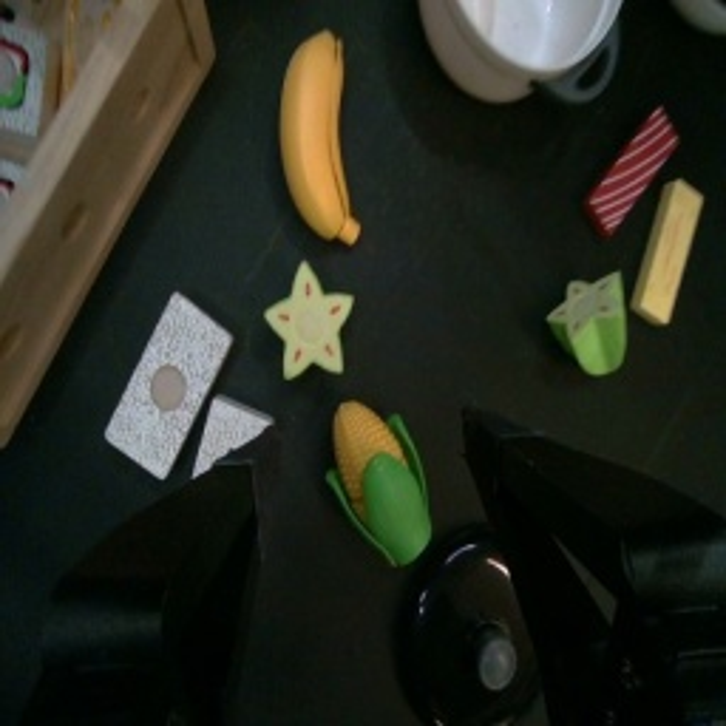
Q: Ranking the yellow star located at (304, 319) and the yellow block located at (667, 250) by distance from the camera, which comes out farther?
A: That's the yellow block.
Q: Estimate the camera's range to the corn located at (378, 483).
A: Maybe 24.4 centimetres.
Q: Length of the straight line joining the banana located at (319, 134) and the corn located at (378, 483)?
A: Just about 14.8 centimetres.
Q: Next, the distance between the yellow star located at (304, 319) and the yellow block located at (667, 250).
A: Approximately 26.4 centimetres.
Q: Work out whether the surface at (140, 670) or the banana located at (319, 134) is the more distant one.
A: The banana located at (319, 134), I'd say.
